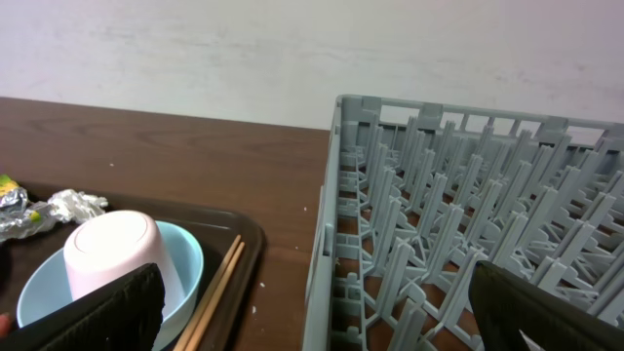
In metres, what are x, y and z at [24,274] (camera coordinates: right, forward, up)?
(-0.259, 0.285, -0.091)

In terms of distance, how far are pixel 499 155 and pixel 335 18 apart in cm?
32.7

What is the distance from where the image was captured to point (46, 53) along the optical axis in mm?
588

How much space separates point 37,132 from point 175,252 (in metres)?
0.45

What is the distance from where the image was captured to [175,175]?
44.7cm

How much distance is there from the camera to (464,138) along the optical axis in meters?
0.44

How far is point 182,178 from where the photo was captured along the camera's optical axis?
43.9cm

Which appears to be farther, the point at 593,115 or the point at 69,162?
the point at 593,115

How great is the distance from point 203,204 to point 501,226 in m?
0.37

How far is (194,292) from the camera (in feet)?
0.82

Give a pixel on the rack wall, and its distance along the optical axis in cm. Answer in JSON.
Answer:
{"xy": [328, 243], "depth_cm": 19.5}

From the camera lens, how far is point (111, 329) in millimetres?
72

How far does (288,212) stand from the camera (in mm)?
396

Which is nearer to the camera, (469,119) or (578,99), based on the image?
(469,119)

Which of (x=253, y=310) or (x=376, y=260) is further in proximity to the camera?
(x=376, y=260)

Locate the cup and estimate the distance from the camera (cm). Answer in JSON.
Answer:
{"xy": [107, 250], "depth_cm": 20.5}

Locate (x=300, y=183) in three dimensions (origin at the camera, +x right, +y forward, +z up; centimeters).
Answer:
(-1.2, 45.3, -1.4)

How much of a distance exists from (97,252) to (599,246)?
1.674ft

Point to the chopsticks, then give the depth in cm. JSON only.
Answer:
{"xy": [219, 289], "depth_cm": 28.5}

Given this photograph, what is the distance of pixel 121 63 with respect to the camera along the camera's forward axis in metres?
0.58
